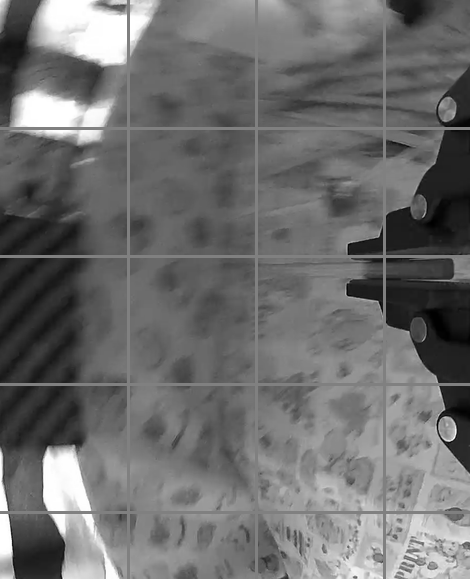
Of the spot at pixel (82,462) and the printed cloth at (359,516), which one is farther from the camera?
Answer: The spot at pixel (82,462)
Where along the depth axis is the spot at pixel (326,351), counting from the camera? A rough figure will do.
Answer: 0.21 m
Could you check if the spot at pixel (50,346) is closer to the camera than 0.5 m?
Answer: Yes
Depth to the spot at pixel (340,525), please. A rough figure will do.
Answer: 0.19 m
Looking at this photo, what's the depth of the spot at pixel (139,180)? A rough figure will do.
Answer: 0.26 m
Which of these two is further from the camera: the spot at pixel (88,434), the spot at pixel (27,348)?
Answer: The spot at pixel (88,434)
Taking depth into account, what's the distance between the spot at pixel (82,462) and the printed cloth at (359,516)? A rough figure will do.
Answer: 0.22 m
